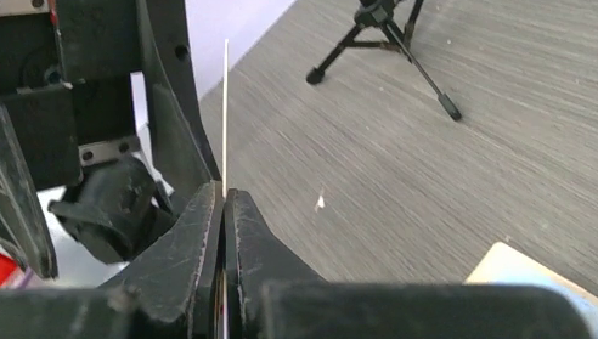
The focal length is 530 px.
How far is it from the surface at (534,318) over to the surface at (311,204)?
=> roughly 44.9cm
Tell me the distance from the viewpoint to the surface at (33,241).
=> It's 17.3cm away.
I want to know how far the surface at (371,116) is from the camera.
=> Depth: 50.0cm.
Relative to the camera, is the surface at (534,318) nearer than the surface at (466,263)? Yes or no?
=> Yes.
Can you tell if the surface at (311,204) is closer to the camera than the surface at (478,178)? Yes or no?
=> No.
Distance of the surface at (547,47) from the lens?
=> I'd estimate 42.4cm.
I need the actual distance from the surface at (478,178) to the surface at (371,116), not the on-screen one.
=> Straight line: 13.2cm.
